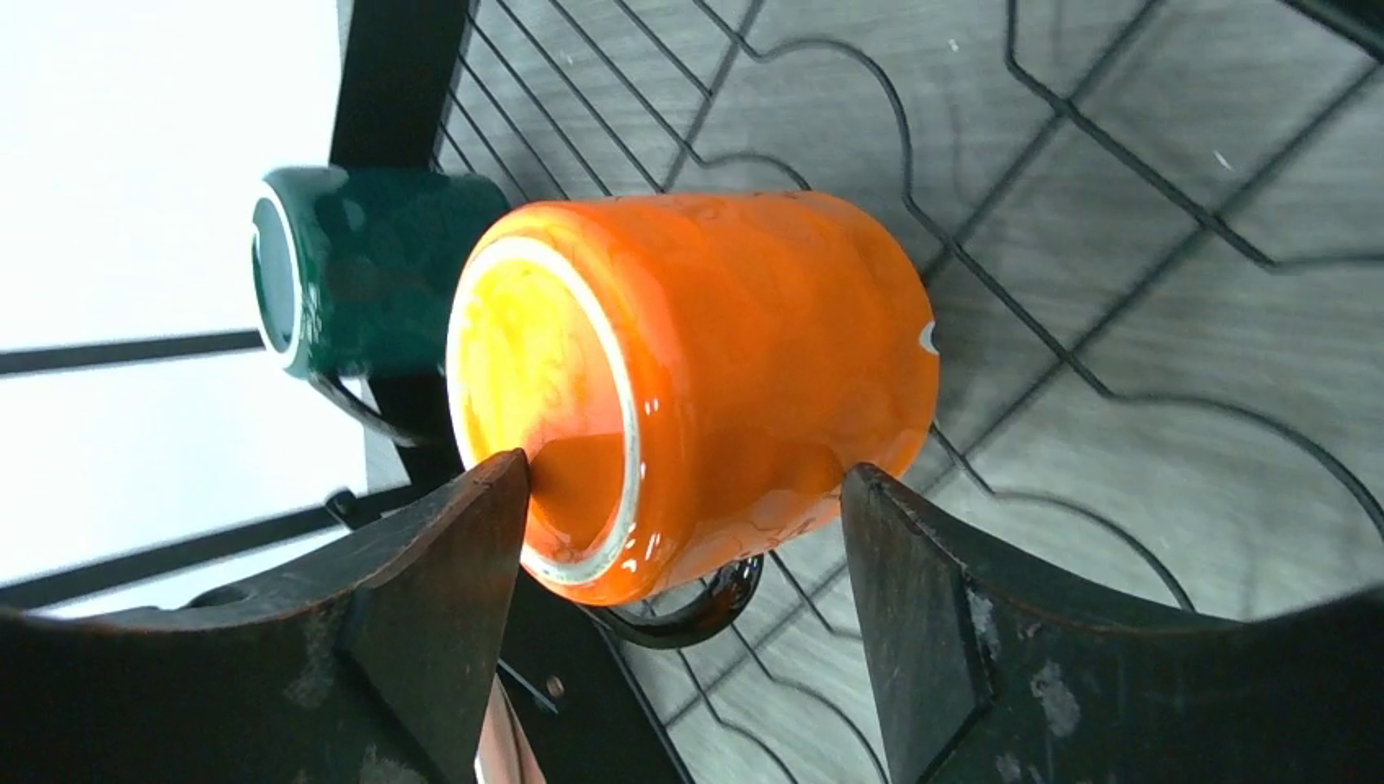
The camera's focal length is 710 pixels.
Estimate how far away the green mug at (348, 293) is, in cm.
28.1
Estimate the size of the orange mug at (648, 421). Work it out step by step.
Real size ≈ 11.2 cm
Endpoints: (456, 434), (934, 403)
Size in the image = √((934 − 456)² + (434 − 403)²) = 479 px
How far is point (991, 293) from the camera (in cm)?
18.2
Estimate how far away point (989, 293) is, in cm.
18.2
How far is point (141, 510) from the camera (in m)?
0.529
